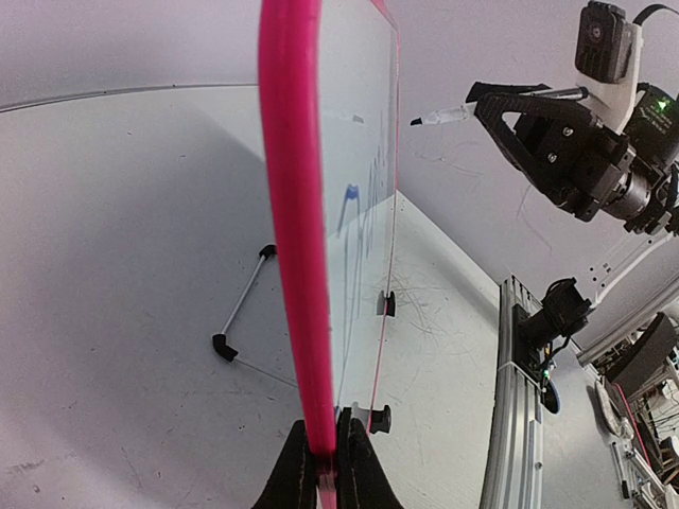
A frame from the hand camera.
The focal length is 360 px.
distance from camera to the marker located at (x=444, y=113): 201 mm
the point at (x=185, y=474) depth: 205 mm
Euclidean distance the marker located at (x=444, y=113) to the point at (x=479, y=458): 384 mm
camera-to-point at (x=65, y=340) distance: 216 mm
